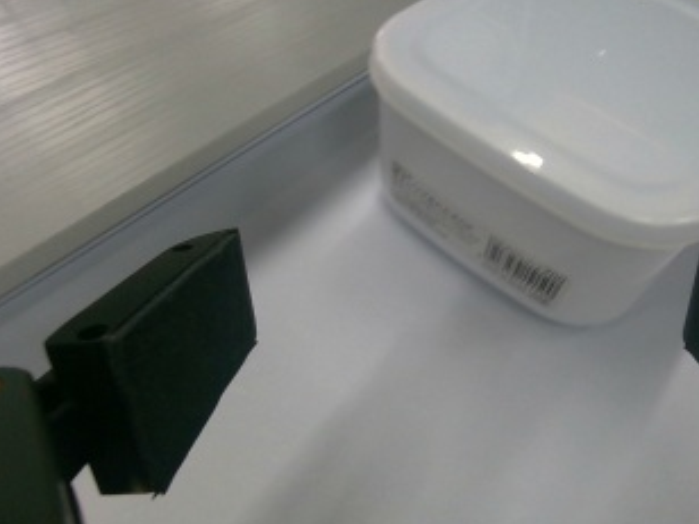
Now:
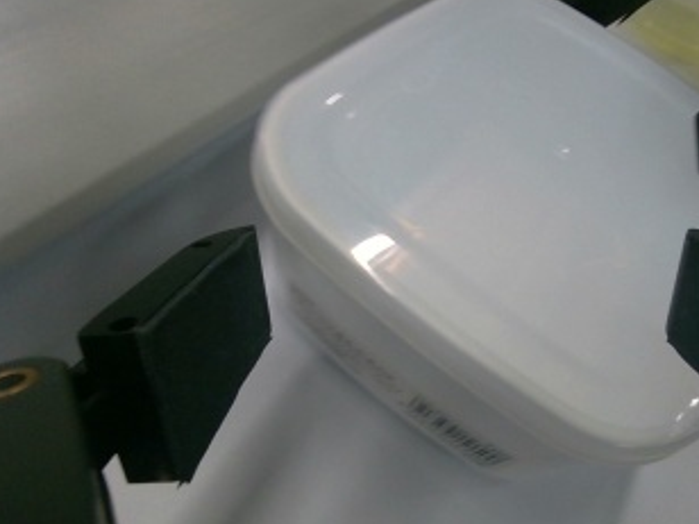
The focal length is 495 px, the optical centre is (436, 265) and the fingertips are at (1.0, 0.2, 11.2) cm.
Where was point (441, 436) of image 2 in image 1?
[510, 282]
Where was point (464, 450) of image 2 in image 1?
[529, 290]
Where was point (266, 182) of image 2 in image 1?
[380, 73]
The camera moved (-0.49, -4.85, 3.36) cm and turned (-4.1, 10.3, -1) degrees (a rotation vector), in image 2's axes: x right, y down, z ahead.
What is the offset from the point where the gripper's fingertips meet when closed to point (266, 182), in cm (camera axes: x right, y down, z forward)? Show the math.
Match in image 1: (380, 73)
Lens distortion: small
Corrected for the turn = (380, 73) rotated by (4.1, -10.3, 1) degrees = (288, 21)
Shift in y = 21 - 182 = -161 px
Pixels from centre = 21 - 265 = -244 px
Depth = (focal length * move down - pixels from centre * move ahead) / shift = (495 * (-4.85) - (-244) * 3.36) / (-161) = (-2400.75 - (-819.84)) / (-161) = -1580.91 / (-161) = 9.8 cm
Right of the camera = (x - centre x) * depth / focal length = (266 - 436) * 9.8 / 495 = -3.4 cm
Down from the camera = (y - centre y) * depth / focal length = (182 - 265) * 9.8 / 495 = -1.6 cm
Offset = (right, down, depth) - fingertips = (-3.4, -1.6, 9.8) - (1.0, 0.2, 11.2) = (-4.4, -1.8, -1.4) cm
Would closing now pinch that exact spot? no
